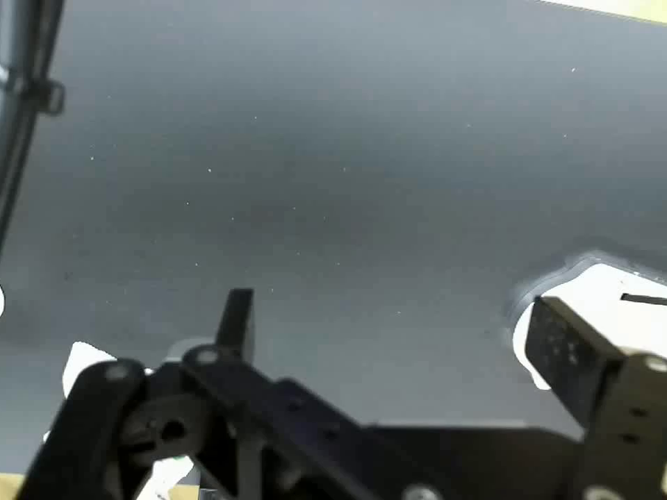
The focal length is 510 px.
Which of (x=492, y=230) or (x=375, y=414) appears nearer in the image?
(x=492, y=230)

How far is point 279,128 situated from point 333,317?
0.801 ft

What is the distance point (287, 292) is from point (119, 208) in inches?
8.39

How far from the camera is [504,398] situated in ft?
2.399

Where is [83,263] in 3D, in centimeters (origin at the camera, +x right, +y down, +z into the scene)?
(-28.5, 1.5, 56.4)

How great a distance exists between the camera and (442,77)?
51.9 centimetres

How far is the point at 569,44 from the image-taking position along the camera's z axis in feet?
1.708

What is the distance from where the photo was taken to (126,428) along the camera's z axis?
0.305ft

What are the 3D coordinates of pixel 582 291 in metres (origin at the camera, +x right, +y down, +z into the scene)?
(0.301, 0.050, 0.642)

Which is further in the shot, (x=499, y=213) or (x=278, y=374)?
(x=278, y=374)

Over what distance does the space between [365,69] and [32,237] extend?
401 mm

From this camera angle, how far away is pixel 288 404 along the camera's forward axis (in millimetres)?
91

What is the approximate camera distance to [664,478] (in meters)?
0.077

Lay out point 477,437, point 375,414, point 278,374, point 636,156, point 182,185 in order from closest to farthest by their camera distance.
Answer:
point 477,437
point 182,185
point 636,156
point 278,374
point 375,414

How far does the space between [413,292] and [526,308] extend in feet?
0.485

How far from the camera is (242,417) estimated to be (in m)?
0.091

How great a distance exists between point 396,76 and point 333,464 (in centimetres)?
48.6

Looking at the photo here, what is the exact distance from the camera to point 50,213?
1.748ft

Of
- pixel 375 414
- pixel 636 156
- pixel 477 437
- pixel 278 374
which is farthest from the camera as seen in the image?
pixel 375 414

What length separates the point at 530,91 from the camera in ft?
1.761

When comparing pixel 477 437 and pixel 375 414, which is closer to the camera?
pixel 477 437

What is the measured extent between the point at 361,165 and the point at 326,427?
0.482 meters

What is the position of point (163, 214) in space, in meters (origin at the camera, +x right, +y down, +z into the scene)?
(-0.187, -0.039, 0.549)
